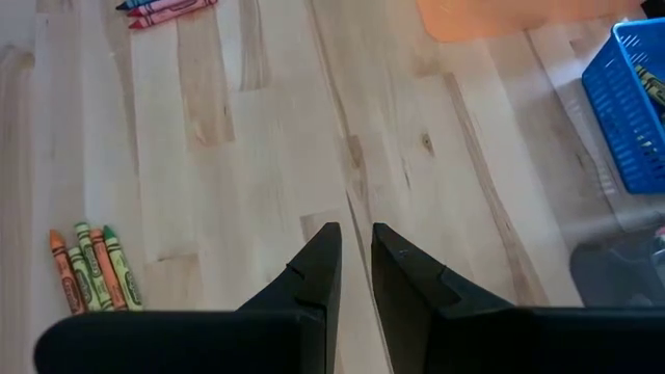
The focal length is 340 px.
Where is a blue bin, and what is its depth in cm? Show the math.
Location: (627, 110)
Opposite edges: (623, 23), (623, 180)
Apparent span = 180 - 23 = 157 px
Actual span ≈ 13.5 cm
Distance = focal length · actual span / apparent span = 340 · 13.5 / 157 = 29.2 cm
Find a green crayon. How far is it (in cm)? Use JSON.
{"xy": [121, 266], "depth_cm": 26.9}
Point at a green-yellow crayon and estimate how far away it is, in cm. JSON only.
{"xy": [81, 226], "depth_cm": 27.7}
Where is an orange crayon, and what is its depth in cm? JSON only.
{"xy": [118, 301], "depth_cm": 26.1}
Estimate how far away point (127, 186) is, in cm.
29.1
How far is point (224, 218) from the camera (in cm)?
28.7
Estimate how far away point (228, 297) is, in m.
0.269
